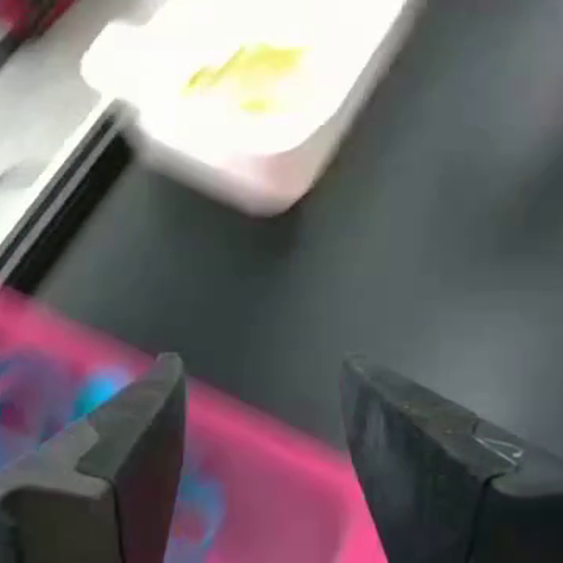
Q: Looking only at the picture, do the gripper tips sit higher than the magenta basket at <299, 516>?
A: Yes
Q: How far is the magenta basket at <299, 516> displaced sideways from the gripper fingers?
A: Right 3.0 cm
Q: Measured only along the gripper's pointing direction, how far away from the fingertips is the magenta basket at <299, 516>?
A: About 10.4 cm
